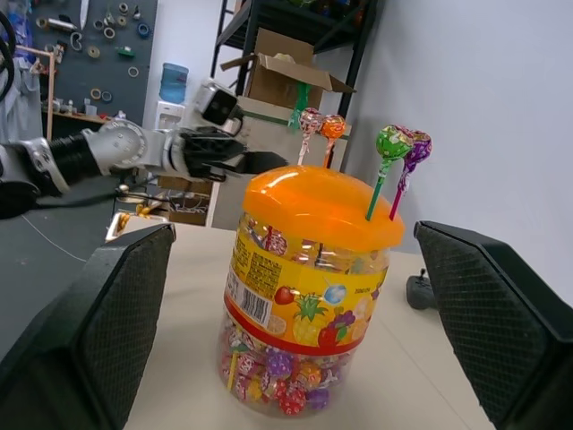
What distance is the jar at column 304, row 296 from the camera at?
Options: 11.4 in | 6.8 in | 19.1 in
11.4 in
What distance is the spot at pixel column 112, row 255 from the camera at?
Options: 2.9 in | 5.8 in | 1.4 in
2.9 in
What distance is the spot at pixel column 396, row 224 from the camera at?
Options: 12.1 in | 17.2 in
12.1 in
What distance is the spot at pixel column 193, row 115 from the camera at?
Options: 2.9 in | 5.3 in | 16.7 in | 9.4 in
16.7 in
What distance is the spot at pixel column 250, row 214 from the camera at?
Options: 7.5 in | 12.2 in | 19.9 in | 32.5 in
12.2 in
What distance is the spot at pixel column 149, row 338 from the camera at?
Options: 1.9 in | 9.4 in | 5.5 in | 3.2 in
3.2 in
